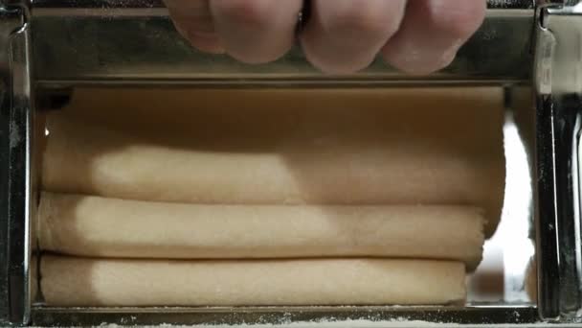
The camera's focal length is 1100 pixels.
**Question:** The point at (52, 75) — depth? [centimeters]
**Answer:** 31.1

**Question:** Estimate how far from the lens the folded dough sheet @ (268, 196) is. [centimeters]
**Answer:** 32.4

**Question:** I need to know which of the point at (573, 277) and the point at (359, 23) is farther from the camera.
**Answer:** point at (573, 277)

**Question:** Tell me the distance between the folded dough sheet @ (268, 196) and the point at (289, 149). [centimeters]
**Answer:** 1.6

**Question:** Tell me how far into the scene the point at (289, 149) sits, measured from the camera. [centimeters]
**Answer:** 32.8

